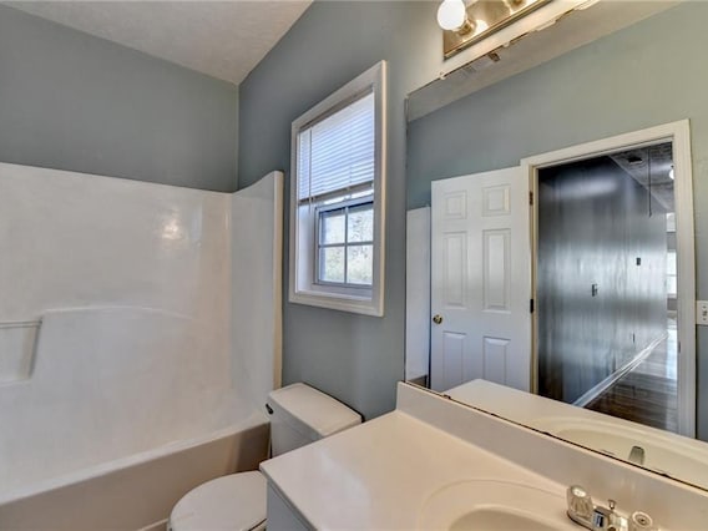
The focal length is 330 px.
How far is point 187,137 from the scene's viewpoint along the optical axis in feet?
7.81

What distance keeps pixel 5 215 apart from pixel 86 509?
4.91 feet

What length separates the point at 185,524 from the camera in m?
1.12

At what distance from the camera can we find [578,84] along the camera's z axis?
2.71 ft

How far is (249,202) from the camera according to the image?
2.20 meters

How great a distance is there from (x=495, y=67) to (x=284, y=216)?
127 centimetres

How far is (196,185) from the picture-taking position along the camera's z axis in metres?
2.42

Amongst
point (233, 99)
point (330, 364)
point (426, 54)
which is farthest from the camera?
point (233, 99)

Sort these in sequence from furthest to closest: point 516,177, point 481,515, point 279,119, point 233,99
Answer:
1. point 233,99
2. point 279,119
3. point 516,177
4. point 481,515

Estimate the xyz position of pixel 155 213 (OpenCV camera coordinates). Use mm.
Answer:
(-1274, -331, 2135)

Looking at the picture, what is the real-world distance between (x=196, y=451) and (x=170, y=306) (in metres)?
0.99

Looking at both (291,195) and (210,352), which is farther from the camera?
(210,352)

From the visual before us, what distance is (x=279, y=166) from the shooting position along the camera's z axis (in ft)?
6.63

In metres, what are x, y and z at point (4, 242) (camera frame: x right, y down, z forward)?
(-1.81, -0.12, 1.72)

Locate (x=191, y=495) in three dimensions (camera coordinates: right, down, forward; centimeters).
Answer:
(-61, 87, 126)

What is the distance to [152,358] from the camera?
2.07 meters

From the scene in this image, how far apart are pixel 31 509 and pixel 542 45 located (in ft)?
7.31

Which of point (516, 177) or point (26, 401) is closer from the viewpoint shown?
point (516, 177)

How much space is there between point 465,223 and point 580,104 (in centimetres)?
41

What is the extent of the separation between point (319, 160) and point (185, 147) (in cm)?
125

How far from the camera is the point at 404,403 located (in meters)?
1.12

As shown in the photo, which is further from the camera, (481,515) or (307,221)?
(307,221)

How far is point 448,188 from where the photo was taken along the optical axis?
1.11 metres
